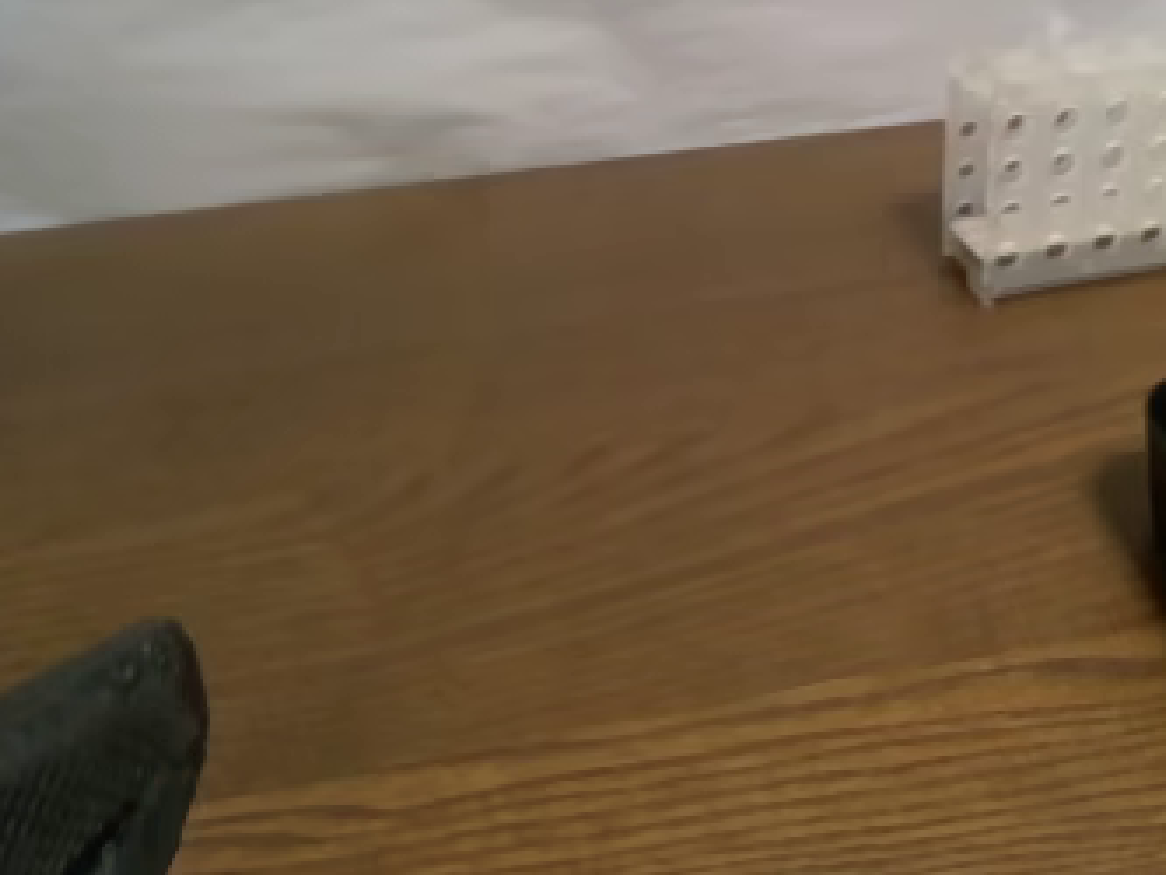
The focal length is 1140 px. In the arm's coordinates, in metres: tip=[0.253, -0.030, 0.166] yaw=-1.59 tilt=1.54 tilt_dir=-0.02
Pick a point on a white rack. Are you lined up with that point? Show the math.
White rack: at (1164, 148)
Going straight down, the gripper lands: below the image
Gap right in the image ≈ 0.146 m
Gap up in the image ≈ 0.381 m
Image right, in the arm's axes = (cos(yaw), sin(yaw)) = (cos(-1.59), sin(-1.59)) = (-0.019, -1.000)
Image up, in the arm's axes = (-sin(yaw), cos(yaw)) = (1.000, -0.019)
Move = gap right × image right + gap up × image up = 0.146 × (-0.019, -1.000) + 0.381 × (1.000, -0.019) = (0.378, -0.153) m
Goal = tip + move = (0.253, -0.030) + (0.378, -0.153) = (0.631, -0.183) m
Distance to move = √(0.378² + (-0.153)²) = 0.408 m
Lined up (within 0.02 m)? 0.408 ≥ 0.02, so no
